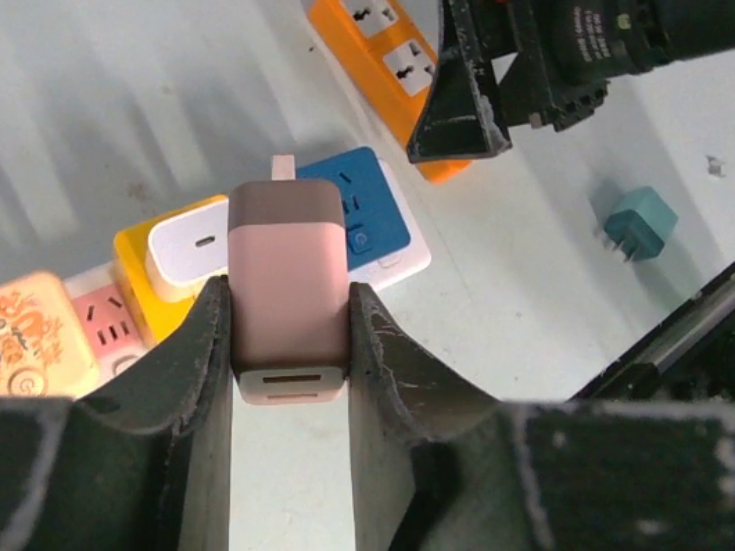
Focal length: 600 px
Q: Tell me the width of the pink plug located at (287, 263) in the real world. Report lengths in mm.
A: 26 mm.
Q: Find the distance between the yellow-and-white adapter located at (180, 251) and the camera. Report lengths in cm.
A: 23.5 cm.
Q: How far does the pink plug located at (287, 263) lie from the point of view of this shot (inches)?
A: 5.1 in.
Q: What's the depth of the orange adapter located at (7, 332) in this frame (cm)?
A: 24.7 cm.
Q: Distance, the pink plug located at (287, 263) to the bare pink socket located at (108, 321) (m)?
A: 0.216 m.
